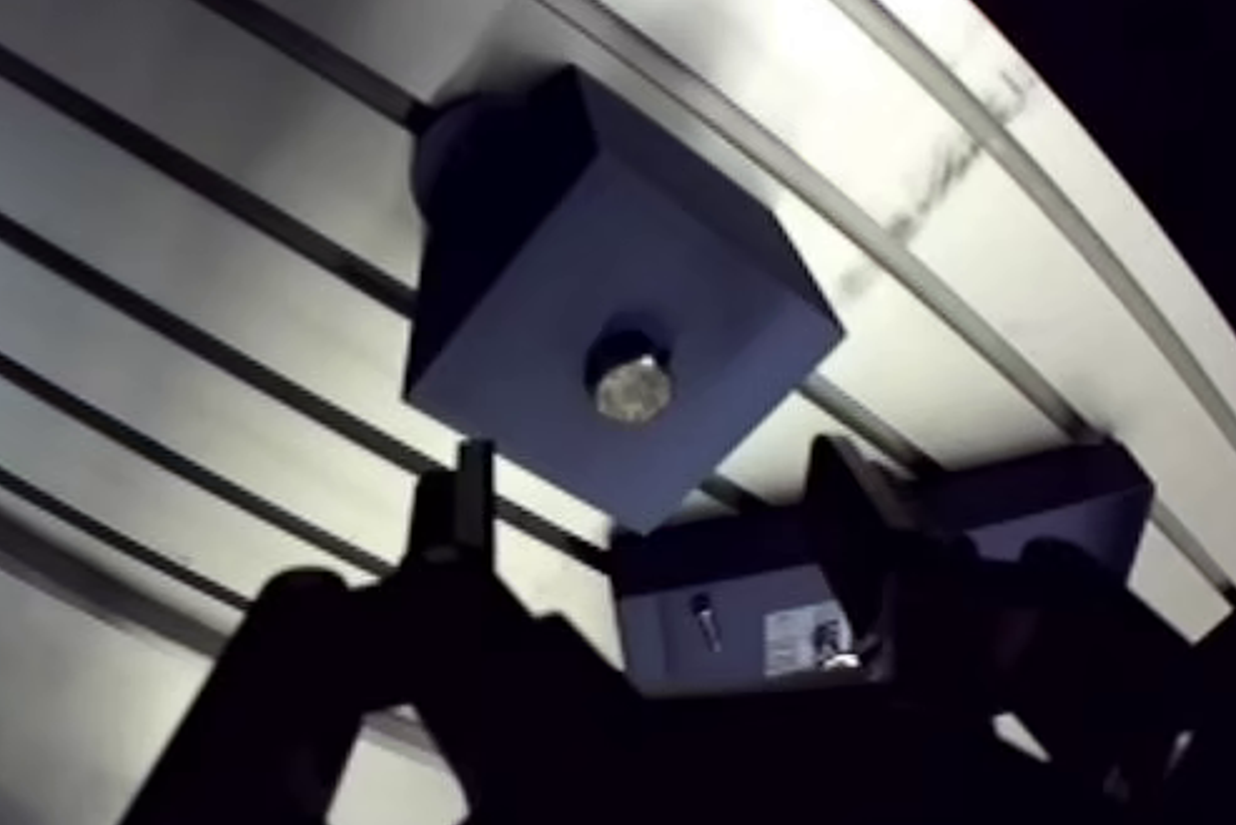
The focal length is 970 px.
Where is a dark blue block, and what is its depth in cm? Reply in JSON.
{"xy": [600, 241], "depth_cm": 20.0}
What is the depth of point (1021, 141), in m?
0.255
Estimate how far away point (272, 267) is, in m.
0.283
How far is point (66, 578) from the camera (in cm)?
34.8
